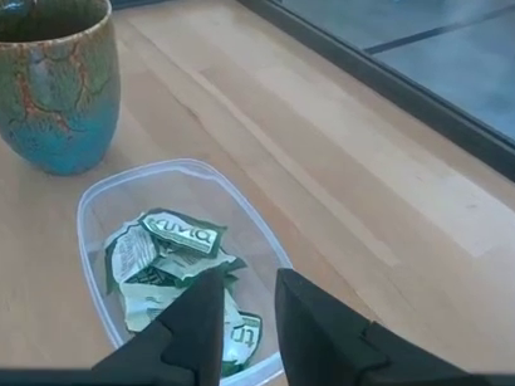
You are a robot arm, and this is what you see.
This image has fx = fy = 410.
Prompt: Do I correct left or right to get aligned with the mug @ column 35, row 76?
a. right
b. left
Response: b

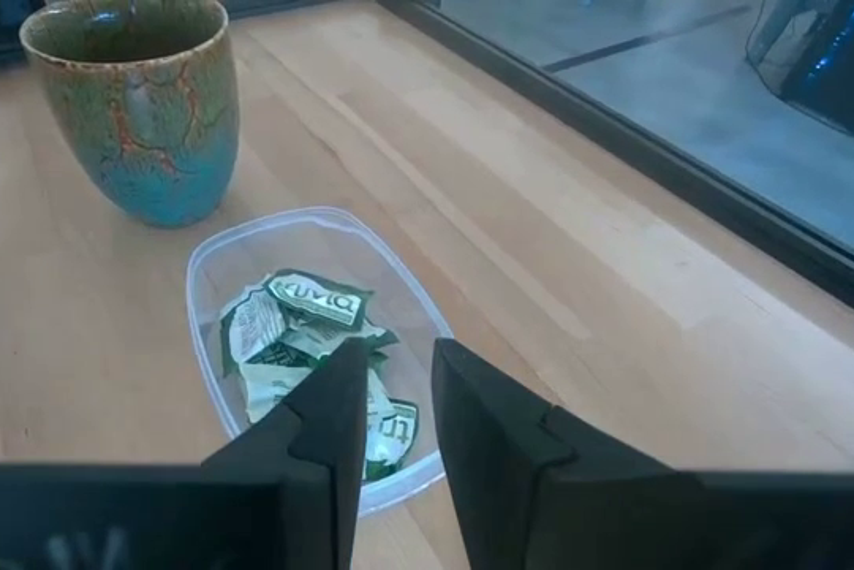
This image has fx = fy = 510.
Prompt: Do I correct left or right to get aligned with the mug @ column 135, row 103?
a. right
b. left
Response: b

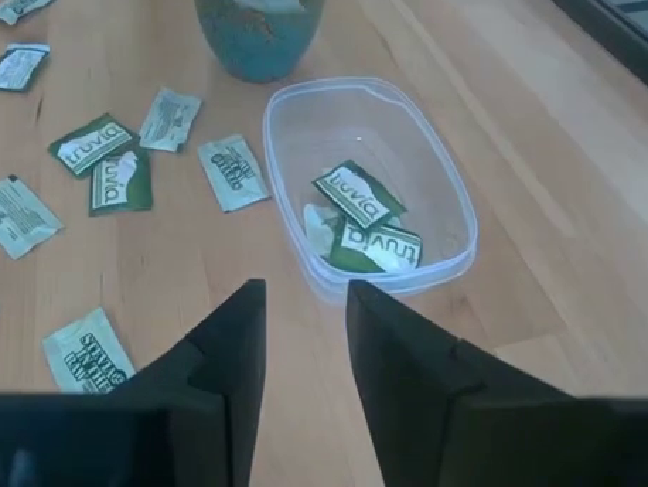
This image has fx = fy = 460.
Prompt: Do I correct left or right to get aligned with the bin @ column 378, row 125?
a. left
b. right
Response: b

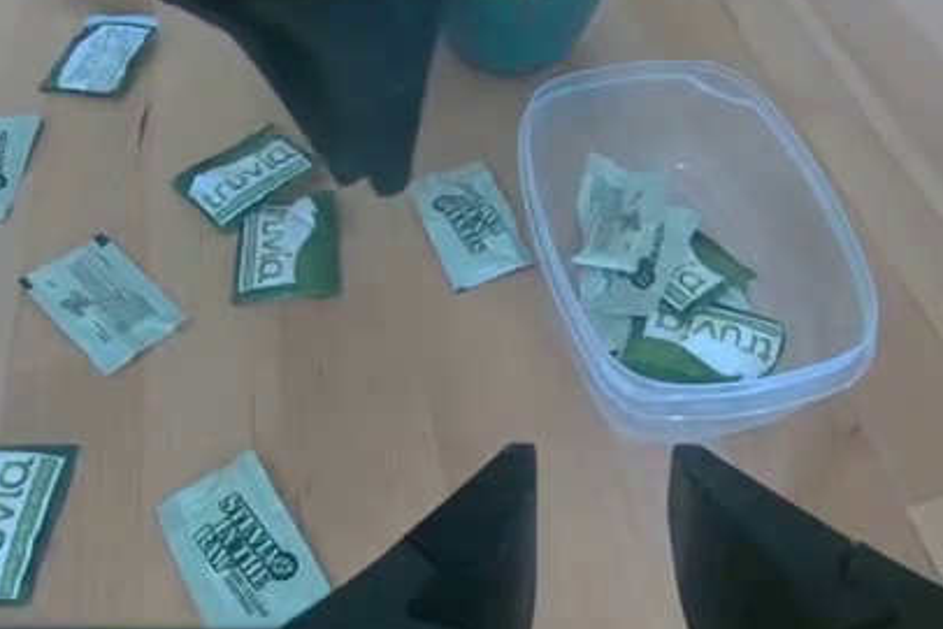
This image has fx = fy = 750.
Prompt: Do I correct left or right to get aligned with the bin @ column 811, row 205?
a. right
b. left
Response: a

